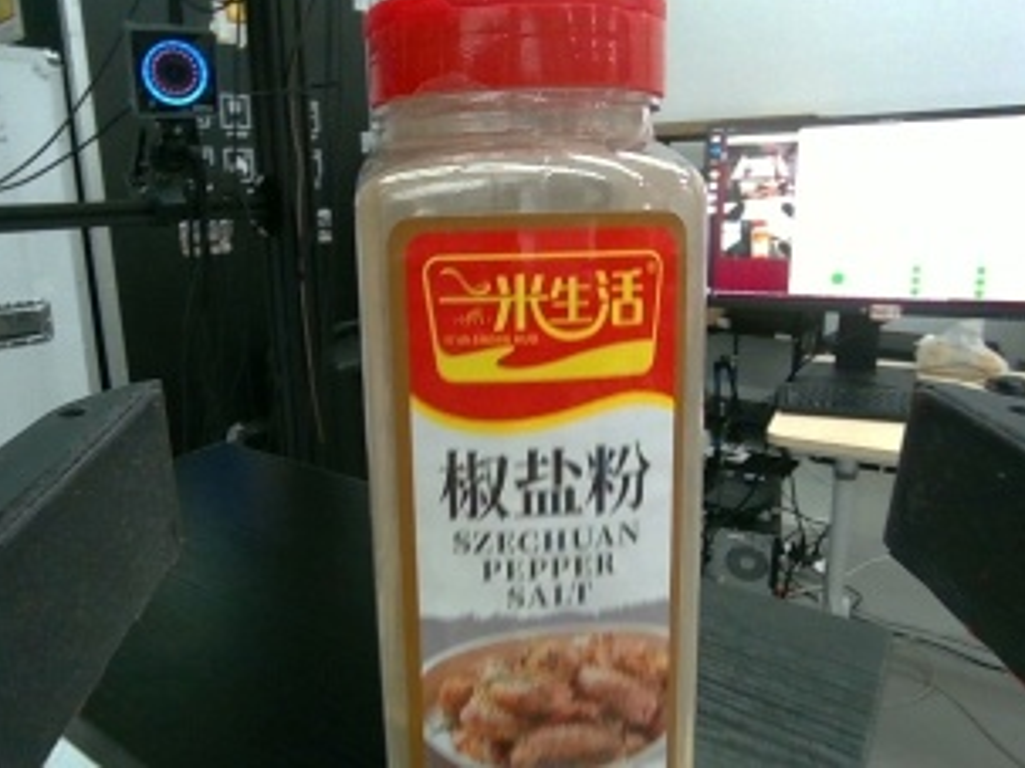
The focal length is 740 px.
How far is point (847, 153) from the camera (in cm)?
133.0
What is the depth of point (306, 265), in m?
1.40
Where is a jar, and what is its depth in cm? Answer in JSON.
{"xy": [529, 221], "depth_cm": 13.0}
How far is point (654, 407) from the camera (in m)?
0.14
